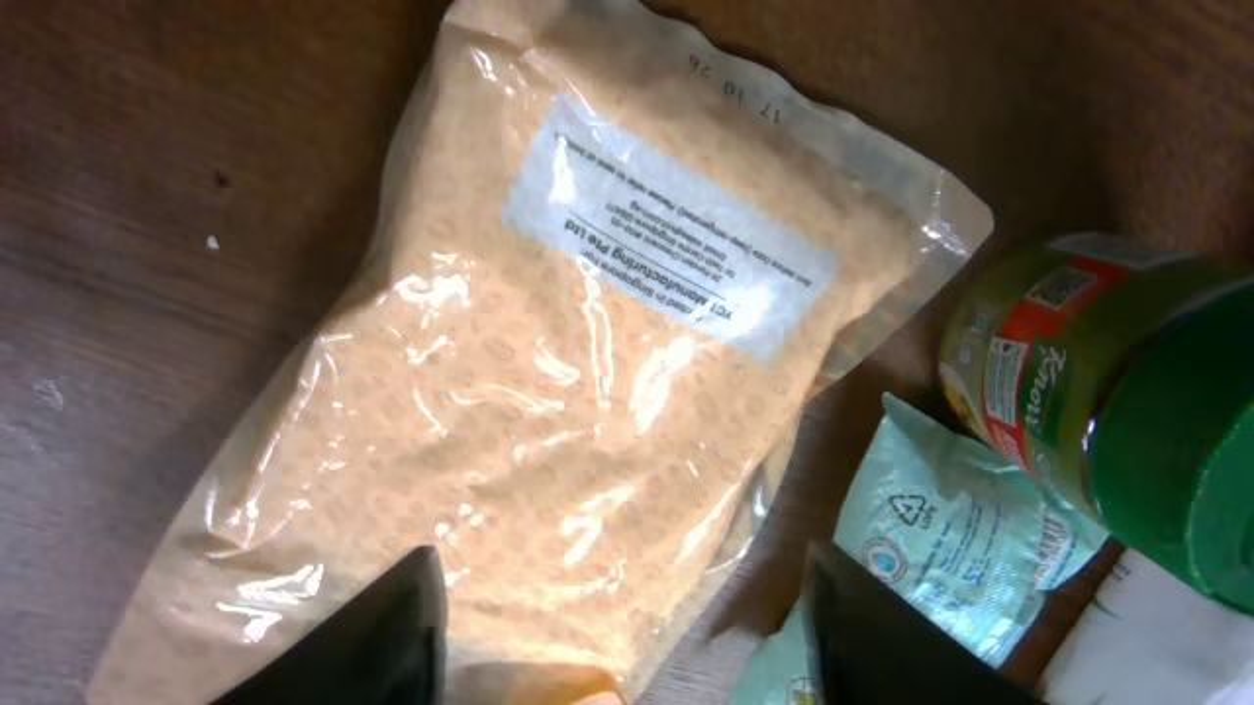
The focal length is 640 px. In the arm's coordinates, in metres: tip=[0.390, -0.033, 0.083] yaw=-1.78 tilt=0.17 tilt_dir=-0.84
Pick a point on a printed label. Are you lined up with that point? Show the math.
Printed label: at (655, 232)
Where the gripper would land: (595, 392)
Error right in the image ~ 0.014 m
Error up in the image ~ 0.042 m
Image right, in the arm's axes = (cos(yaw), sin(yaw)) = (cos(-1.78), sin(-1.78)) = (-0.208, -0.978)
Image up, in the arm's axes = (-sin(yaw), cos(yaw)) = (0.978, -0.208)
Move = error right * image right + error up * image up = 0.014 * (-0.208, -0.978) + 0.042 * (0.978, -0.208) = (0.038, -0.022) m
New position = tip + move = (0.390, -0.033) + (0.038, -0.022) = (0.428, -0.055) m
Distance to move = sqrt(0.038**2 + (-0.022)**2) = 0.044 m
Lined up (within 0.02 m)? 0.044 >= 0.02, so no
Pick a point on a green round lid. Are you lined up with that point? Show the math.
Green round lid: at (1168, 447)
Where the gripper would land: (595, 392)
Error right in the image ~ 0.103 m
Error up in the image ~ 0.009 m, after correcting for the viewing angle (in raw pixels, the point is below the landing spot)
Image right, in the arm's axes = (cos(yaw), sin(yaw)) = (cos(-1.78), sin(-1.78)) = (-0.208, -0.978)
Image up, in the arm's axes = (-sin(yaw), cos(yaw)) = (0.978, -0.208)
Move = error right * image right + error up * image up = 0.103 * (-0.208, -0.978) + 0.009 * (0.978, -0.208) = (-0.013, -0.103) m
New position = tip + move = (0.390, -0.033) + (-0.013, -0.103) = (0.377, -0.136) m
Distance to move = sqrt((-0.013)**2 + (-0.103)**2) = 0.104 m
Lined up (within 0.02 m)? 0.104 >= 0.02, so no
